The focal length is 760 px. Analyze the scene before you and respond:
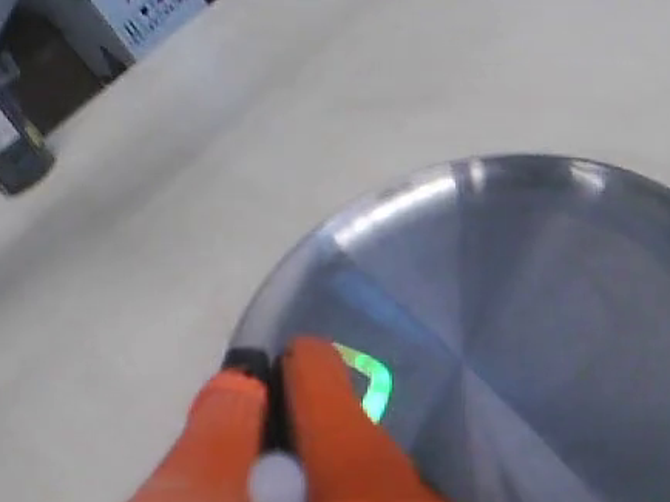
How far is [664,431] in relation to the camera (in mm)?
303

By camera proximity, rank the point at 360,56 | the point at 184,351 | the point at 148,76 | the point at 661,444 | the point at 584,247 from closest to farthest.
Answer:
the point at 661,444 → the point at 584,247 → the point at 184,351 → the point at 360,56 → the point at 148,76

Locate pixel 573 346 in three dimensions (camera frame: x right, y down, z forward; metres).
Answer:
(0.102, 0.041, 0.345)

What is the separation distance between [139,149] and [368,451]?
64.3cm

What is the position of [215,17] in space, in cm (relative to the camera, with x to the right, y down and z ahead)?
(-13.4, -26.3, 83.7)

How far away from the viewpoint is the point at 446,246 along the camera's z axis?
16.20 inches

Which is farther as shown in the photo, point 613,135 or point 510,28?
point 510,28

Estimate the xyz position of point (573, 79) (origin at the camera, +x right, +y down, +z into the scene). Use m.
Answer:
(0.143, -0.104, 0.470)

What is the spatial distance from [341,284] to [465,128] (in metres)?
0.139

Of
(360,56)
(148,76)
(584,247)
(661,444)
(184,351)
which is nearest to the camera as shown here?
(661,444)

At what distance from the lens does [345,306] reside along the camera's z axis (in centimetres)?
41.5

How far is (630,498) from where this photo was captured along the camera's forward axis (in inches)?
11.47

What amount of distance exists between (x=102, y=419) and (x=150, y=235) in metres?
0.165

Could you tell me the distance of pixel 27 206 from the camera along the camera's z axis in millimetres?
718

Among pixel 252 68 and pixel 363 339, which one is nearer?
pixel 363 339

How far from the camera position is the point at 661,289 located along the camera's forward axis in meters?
0.339

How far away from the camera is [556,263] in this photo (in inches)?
14.77

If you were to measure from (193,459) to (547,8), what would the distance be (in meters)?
0.517

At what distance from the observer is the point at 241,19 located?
0.797 meters

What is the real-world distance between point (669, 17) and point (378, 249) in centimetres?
22.5

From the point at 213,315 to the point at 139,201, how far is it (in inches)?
7.42

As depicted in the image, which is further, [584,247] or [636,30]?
[636,30]

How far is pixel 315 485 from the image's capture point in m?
0.081
